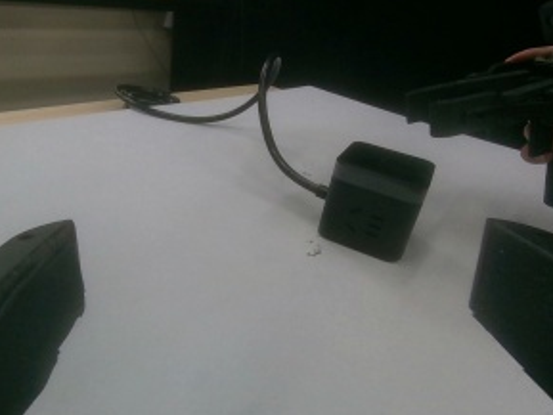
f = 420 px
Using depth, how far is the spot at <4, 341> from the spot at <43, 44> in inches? Approximately 60.5 in.
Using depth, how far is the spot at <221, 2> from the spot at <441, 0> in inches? Approximately 27.8 in.
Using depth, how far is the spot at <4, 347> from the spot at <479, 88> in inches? Approximately 12.8 in.
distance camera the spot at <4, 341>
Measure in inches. It's 2.3 in away.
